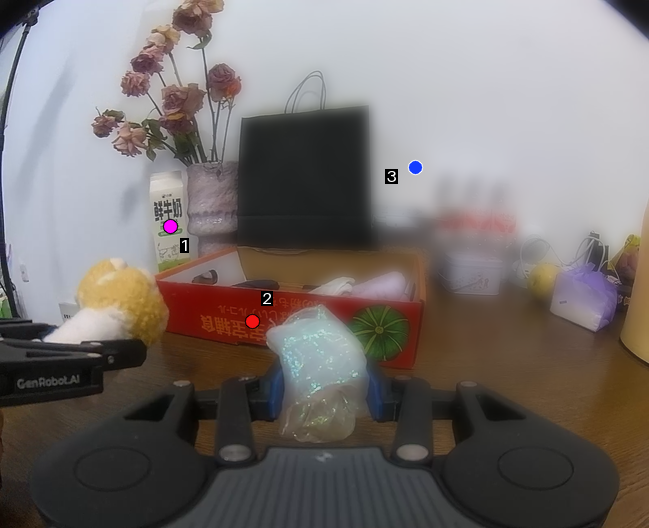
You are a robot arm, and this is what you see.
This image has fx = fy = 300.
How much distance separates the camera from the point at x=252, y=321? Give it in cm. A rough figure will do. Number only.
31
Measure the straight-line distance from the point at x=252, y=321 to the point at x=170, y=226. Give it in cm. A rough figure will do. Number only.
36
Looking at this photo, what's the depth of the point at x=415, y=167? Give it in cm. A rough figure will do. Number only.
57
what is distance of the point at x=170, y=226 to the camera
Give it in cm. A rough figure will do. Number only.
54
